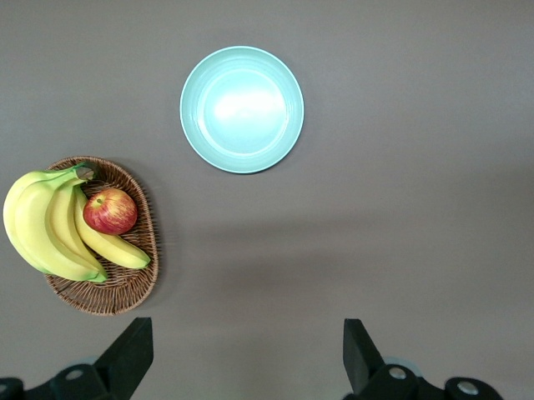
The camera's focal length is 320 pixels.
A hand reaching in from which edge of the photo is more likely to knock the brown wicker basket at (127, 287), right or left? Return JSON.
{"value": "left"}
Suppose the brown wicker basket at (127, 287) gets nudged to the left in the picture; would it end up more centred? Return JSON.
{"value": "no"}
